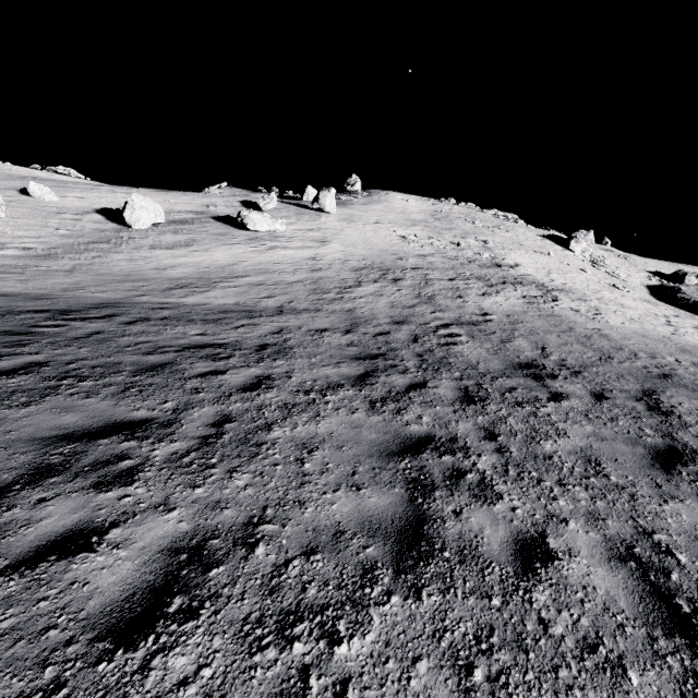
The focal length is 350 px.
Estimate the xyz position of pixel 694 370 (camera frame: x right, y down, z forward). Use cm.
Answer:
(1068, 66, 1080)

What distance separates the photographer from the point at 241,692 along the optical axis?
2.07 m

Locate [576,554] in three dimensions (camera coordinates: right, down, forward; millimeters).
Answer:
(2199, 1988, 3375)

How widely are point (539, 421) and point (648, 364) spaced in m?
7.48

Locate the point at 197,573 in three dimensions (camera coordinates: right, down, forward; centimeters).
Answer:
(-120, 178, 277)

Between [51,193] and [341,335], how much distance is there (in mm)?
30443

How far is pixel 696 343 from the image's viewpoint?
15.4 metres

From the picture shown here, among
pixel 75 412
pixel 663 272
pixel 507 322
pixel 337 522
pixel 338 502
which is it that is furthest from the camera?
pixel 663 272

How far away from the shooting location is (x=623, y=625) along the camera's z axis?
8.95 ft

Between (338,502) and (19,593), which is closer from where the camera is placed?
(19,593)

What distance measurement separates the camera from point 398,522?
3531 mm

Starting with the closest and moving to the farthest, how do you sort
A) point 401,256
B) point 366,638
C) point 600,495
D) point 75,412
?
point 366,638
point 600,495
point 75,412
point 401,256

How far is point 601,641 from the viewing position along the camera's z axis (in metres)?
2.59

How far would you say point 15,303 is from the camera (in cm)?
1076

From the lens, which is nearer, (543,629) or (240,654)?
(240,654)

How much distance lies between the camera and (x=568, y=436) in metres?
5.75

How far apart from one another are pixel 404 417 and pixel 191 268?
1591cm

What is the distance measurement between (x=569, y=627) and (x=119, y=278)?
17.9 metres

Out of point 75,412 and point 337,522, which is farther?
point 75,412

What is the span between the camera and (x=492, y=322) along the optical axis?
1380 centimetres

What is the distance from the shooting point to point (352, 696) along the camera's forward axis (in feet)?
6.92

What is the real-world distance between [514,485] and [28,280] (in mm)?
18021

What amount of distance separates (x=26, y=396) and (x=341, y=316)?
9.04m
